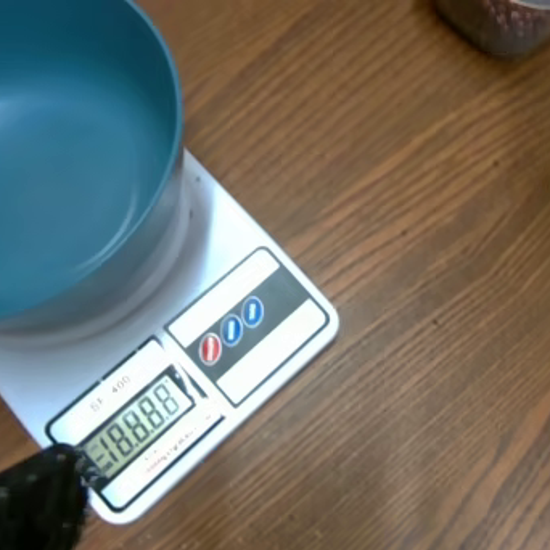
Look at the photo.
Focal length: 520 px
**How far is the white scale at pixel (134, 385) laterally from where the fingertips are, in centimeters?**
left by 9.9 centimeters

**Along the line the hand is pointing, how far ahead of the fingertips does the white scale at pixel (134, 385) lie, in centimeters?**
13.9 centimeters

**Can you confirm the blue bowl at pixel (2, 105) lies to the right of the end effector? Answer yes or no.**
no

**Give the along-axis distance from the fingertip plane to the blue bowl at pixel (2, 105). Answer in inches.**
8.3 inches

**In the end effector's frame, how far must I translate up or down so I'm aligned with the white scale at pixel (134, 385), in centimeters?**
down by 8.3 centimeters

